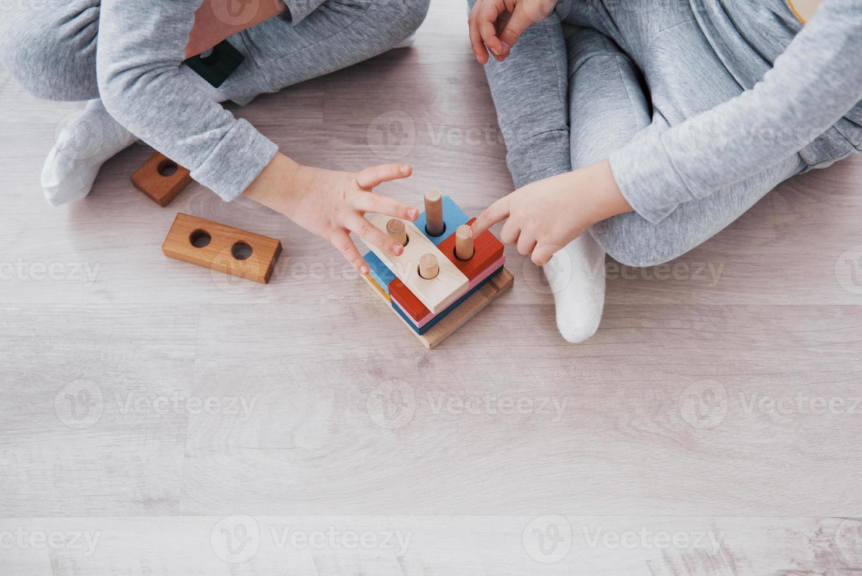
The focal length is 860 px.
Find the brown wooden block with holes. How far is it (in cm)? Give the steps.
Position in the image: (222, 247)
Endpoints: (167, 234), (275, 261)
Apparent size = sqrt((275 - 167)^2 + (261 - 234)^2) = 111 px
Real size ≈ 10.3 cm
Distance = focal length * real size / apparent size = 860 * 10.3 / 111 = 79.8 cm
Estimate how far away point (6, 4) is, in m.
0.776
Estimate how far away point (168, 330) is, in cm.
78.7
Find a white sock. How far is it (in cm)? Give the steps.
Position in the image: (578, 287)
Endpoints: (576, 341), (582, 234)
Apparent size = sqrt((582 - 576)^2 + (341 - 234)^2) = 107 px
Real size ≈ 9.5 cm
Distance = focal length * real size / apparent size = 860 * 9.5 / 107 = 76.4 cm
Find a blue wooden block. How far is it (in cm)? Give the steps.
Position in the image: (447, 308)
Endpoints: (408, 324), (504, 267)
Apparent size = sqrt((504 - 408)^2 + (324 - 267)^2) = 112 px
Real size ≈ 9.9 cm
Distance = focal length * real size / apparent size = 860 * 9.9 / 112 = 76.0 cm
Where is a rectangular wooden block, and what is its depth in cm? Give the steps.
Position in the image: (461, 310)
Endpoints: (413, 334), (513, 282)
Apparent size = sqrt((513 - 413)^2 + (334 - 282)^2) = 113 px
Real size ≈ 10.1 cm
Distance = focal length * real size / apparent size = 860 * 10.1 / 113 = 76.9 cm
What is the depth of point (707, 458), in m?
0.744
